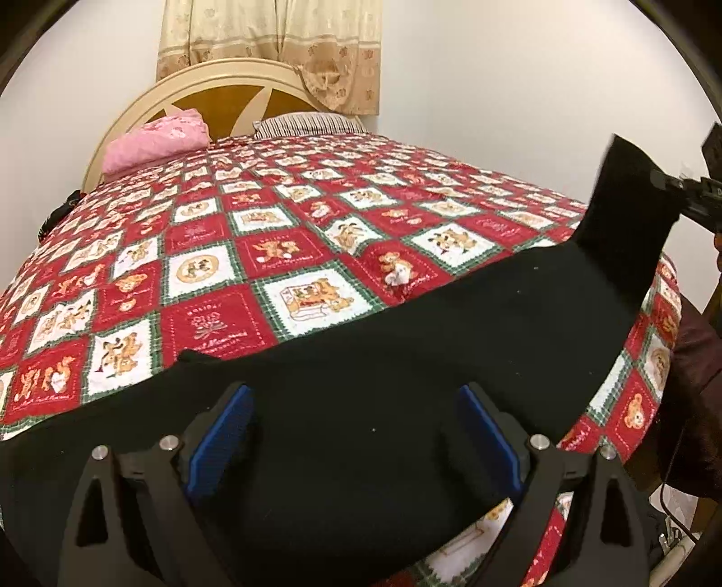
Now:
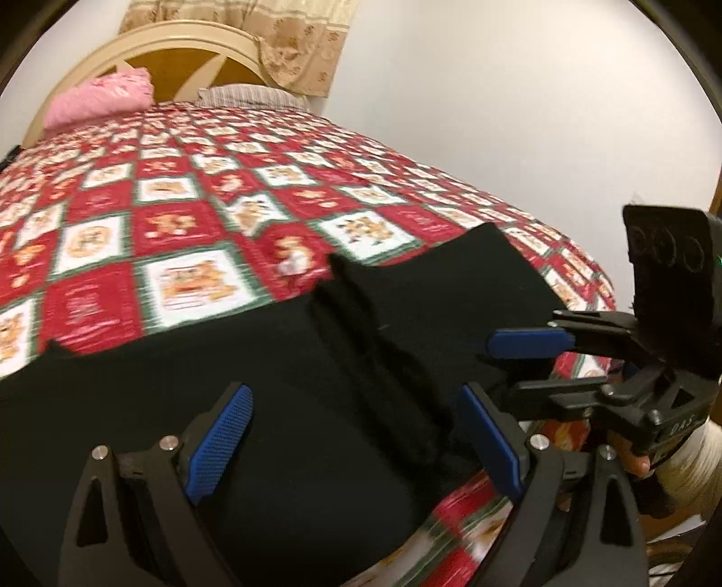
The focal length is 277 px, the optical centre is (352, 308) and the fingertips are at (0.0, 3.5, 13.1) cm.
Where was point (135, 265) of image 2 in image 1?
[252, 286]
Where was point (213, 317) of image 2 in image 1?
[338, 324]
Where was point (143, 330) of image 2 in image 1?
[278, 338]
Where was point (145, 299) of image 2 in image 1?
[272, 313]
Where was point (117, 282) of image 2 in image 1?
[238, 301]
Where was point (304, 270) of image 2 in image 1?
[408, 280]
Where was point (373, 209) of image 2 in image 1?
[454, 221]
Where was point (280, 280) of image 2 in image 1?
[388, 290]
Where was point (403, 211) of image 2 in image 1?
[480, 220]
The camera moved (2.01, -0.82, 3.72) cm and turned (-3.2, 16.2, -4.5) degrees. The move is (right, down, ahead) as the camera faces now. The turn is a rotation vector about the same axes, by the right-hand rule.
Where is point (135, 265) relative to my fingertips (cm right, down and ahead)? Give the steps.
Match in image 1: (252, 286)
Lens distortion: too large to triangulate
Estimated depth: about 16.8 cm
Right of the camera: about -17.3 cm
Down from the camera: about -3.4 cm
From the fingertips = (right, down, depth) - fingertips = (-17.3, -3.4, 16.8) - (0.0, 3.5, 13.1) = (-17.3, -6.9, 3.7) cm
Between the fingers? no
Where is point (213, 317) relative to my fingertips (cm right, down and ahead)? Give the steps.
Match in image 1: (338, 324)
Lens distortion: too large to triangulate
Estimated depth: about 16.4 cm
Right of the camera: about -9.1 cm
Down from the camera: about 0.6 cm
From the fingertips = (right, down, depth) - fingertips = (-9.1, 0.6, 16.4) - (0.0, 3.5, 13.1) = (-9.1, -2.9, 3.3) cm
Between the fingers? no
